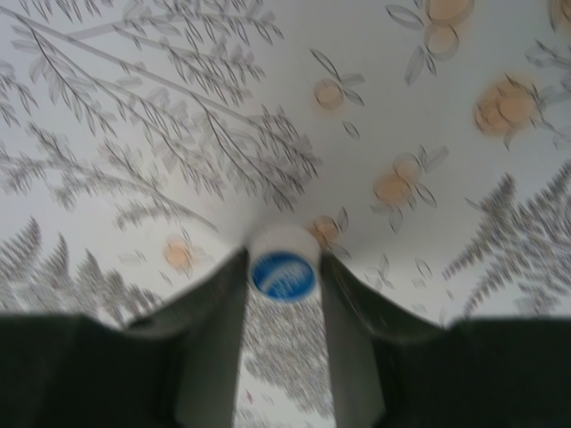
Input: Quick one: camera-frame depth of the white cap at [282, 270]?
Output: 5.3 in
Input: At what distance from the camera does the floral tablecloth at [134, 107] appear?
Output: 4.8 in
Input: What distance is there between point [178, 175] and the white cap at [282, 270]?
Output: 2.1 in
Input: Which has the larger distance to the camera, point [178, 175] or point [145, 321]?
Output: point [178, 175]
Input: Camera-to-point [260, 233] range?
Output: 5.7 in
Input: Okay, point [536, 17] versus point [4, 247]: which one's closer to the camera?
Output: point [536, 17]
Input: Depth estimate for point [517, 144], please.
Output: 4.7 in
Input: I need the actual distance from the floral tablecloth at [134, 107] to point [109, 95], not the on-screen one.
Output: 0.4 in
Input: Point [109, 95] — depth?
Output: 4.7 in
